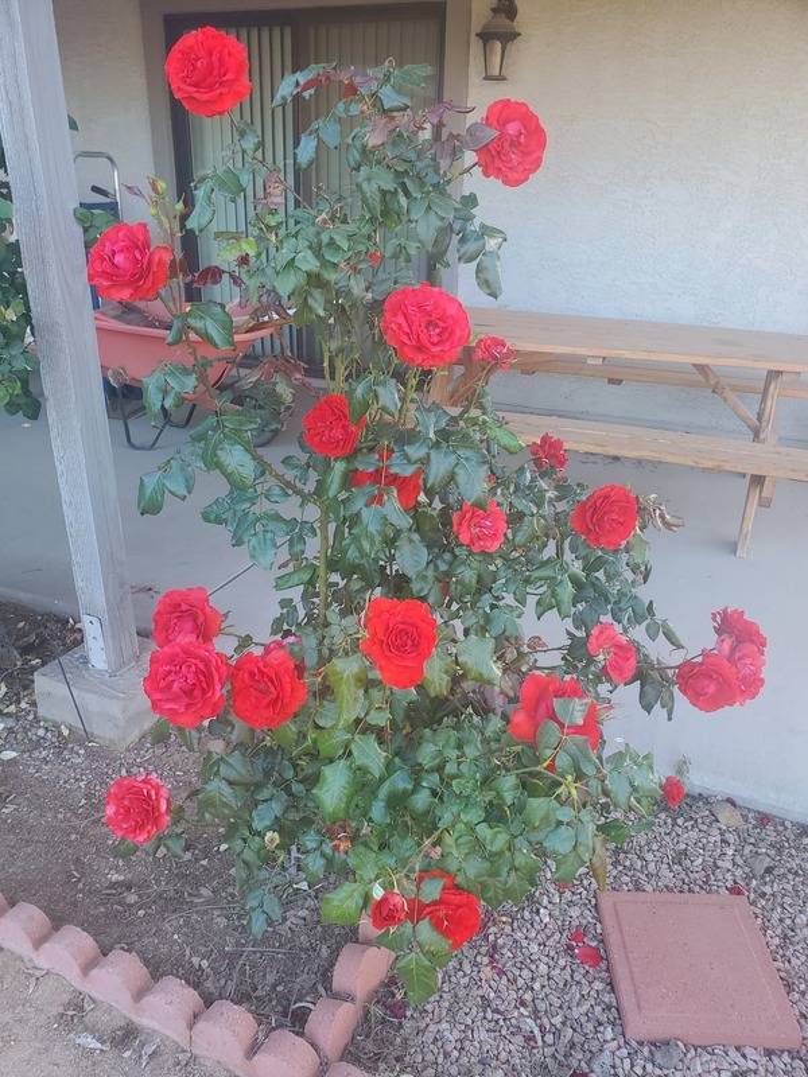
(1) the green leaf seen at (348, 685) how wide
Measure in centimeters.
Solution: approx. 4.9 cm
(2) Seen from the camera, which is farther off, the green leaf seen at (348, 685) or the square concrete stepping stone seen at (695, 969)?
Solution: the square concrete stepping stone
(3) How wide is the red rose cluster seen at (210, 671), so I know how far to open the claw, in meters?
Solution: approx. 0.218 m
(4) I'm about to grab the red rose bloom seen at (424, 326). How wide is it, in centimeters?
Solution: approx. 11.7 cm
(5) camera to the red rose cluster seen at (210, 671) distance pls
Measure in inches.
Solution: approx. 65.2 in
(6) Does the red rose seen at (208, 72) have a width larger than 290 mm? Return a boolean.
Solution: false
